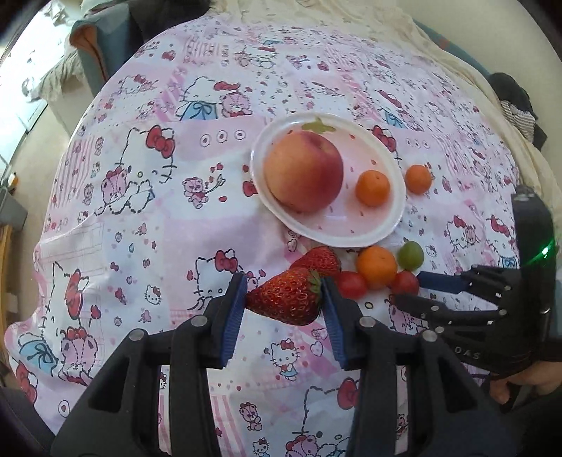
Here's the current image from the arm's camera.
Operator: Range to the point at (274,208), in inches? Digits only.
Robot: 8.3
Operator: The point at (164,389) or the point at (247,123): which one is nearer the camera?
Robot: point at (164,389)
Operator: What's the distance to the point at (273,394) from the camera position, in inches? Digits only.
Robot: 5.1
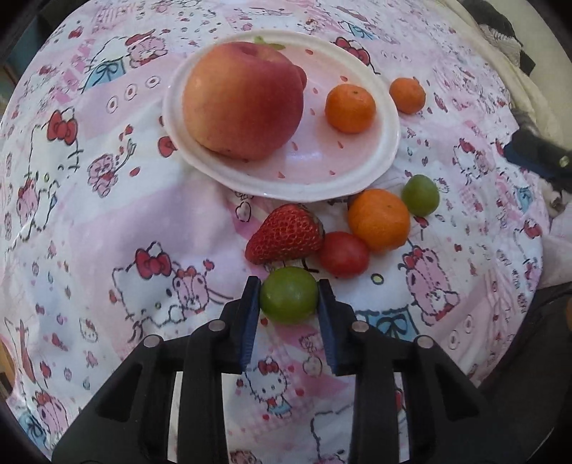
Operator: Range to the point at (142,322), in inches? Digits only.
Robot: 4.2
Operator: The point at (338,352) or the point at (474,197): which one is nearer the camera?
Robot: point at (338,352)
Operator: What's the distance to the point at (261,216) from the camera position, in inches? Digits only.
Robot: 5.7
